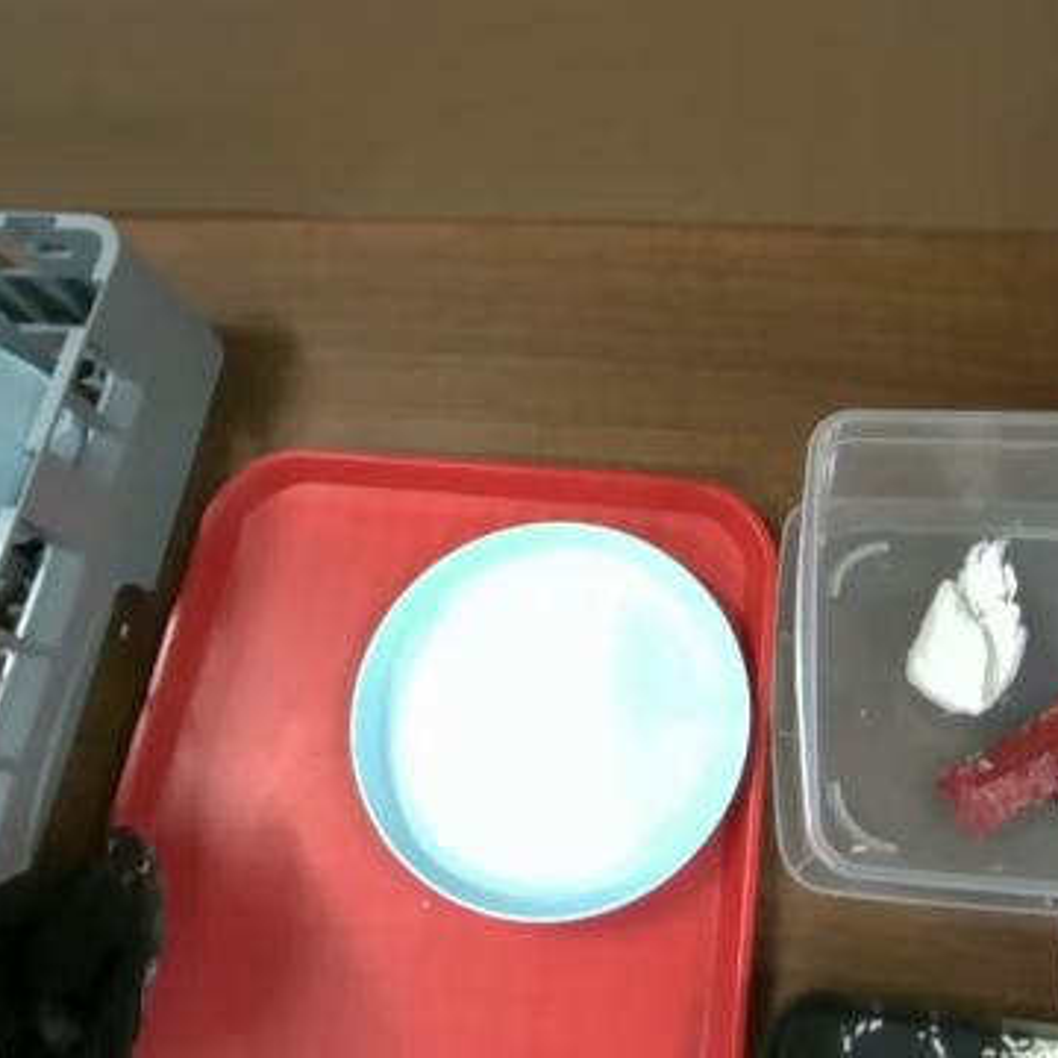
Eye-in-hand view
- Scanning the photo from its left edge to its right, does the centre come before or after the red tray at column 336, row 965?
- After.
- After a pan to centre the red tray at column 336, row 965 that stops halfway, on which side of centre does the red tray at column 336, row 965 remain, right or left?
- Left.
